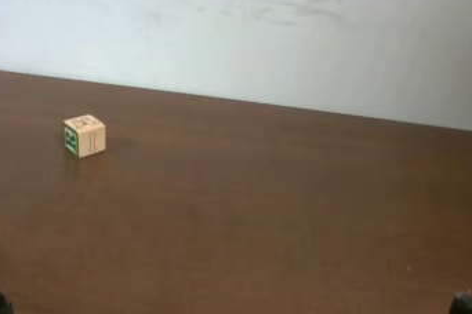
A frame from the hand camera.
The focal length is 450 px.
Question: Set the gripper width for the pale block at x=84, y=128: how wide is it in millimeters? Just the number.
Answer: 40

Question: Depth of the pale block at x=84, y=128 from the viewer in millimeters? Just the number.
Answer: 440

